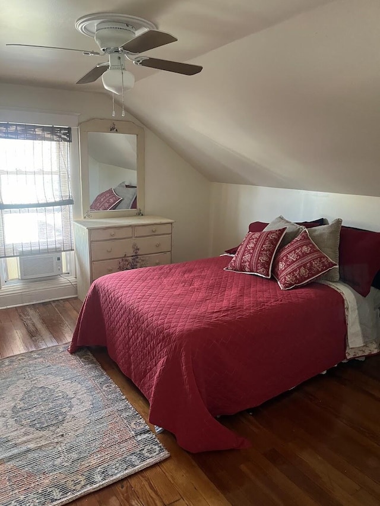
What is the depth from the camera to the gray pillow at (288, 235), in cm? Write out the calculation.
Edges: (276, 250), (302, 229)
Actual span parallel to the image plane ≈ 26.5 cm
Span in the image = √((302 − 276)² + (250 − 229)²) = 33 px
Focal length ≈ 390 px
Depth = focal length × actual span ÷ span in the image = 390 × 26.5 ÷ 33 = 313.2 cm
